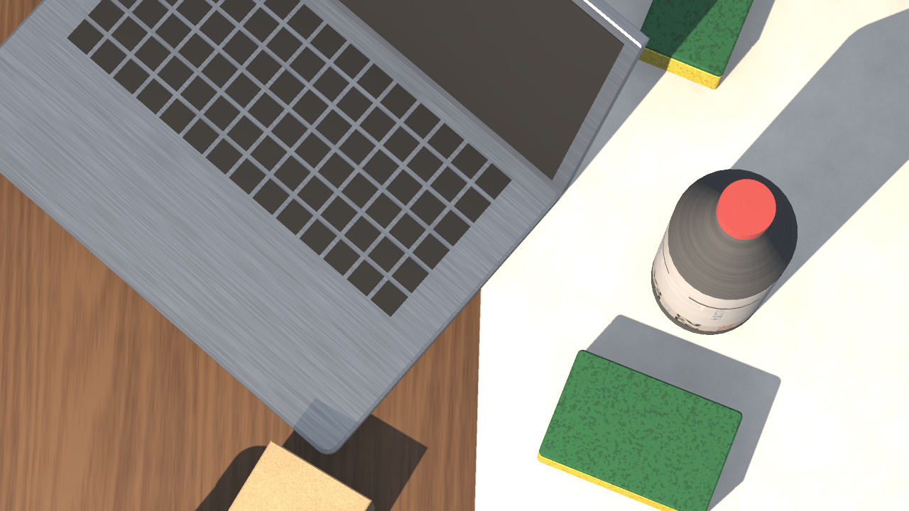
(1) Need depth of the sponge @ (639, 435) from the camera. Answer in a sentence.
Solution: It's about 4.9 feet away.
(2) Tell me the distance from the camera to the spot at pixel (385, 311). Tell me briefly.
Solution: Estimated at 5.0 feet.
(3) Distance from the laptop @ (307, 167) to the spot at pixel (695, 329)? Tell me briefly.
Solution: ~0.8 feet
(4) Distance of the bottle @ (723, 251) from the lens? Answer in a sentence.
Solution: The depth is 4.5 feet.
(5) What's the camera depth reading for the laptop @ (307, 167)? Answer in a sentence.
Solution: The camera is 5.1 feet from the laptop @ (307, 167).
